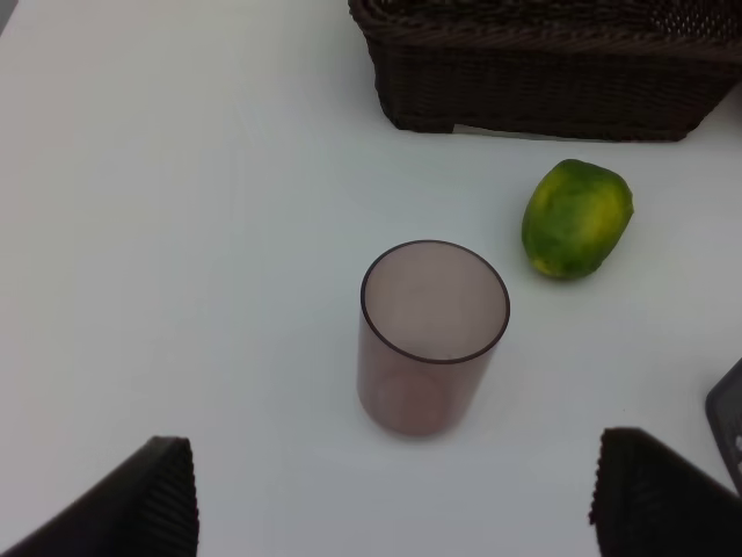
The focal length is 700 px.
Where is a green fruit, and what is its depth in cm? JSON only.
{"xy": [576, 218], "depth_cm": 42.8}
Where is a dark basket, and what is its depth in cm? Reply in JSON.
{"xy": [545, 81], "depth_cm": 48.8}
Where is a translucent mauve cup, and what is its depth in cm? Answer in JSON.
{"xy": [431, 337], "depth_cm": 38.6}
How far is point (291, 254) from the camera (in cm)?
46.1
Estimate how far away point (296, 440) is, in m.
0.387
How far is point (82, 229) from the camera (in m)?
0.459
